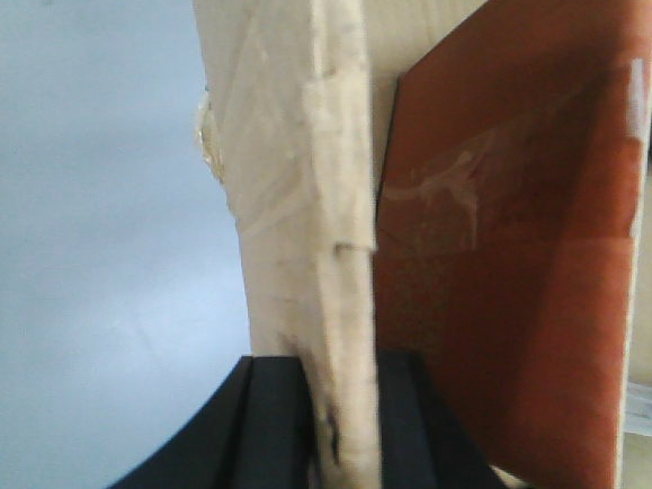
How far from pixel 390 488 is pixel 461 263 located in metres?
0.137

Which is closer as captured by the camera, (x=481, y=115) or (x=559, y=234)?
(x=559, y=234)

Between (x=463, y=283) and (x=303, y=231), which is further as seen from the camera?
(x=463, y=283)

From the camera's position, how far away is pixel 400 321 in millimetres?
238

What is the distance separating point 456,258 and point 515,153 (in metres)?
0.044

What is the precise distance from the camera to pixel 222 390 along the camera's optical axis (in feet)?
0.308

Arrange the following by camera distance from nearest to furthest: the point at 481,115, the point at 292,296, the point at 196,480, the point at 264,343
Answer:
the point at 196,480, the point at 292,296, the point at 264,343, the point at 481,115

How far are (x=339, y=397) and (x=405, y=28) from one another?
252mm

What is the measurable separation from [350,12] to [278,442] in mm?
60

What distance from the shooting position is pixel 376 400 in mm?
81

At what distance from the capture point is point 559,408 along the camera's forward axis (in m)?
0.147

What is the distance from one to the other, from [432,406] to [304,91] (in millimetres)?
52

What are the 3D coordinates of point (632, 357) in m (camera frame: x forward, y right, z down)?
(0.295, 0.159, 0.059)

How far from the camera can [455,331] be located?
0.648ft

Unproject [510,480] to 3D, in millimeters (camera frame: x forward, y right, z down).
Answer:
(250, 81, 104)

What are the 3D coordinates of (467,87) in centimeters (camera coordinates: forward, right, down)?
(21.7, 5.5, -6.1)

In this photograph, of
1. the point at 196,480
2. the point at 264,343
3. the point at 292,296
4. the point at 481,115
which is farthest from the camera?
the point at 481,115

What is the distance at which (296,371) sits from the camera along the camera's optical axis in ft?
0.317

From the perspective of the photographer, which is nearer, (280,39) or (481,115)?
(280,39)

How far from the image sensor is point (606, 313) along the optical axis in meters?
0.137

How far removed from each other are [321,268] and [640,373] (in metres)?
0.280

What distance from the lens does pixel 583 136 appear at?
0.152 metres

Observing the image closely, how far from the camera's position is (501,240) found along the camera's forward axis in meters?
0.178
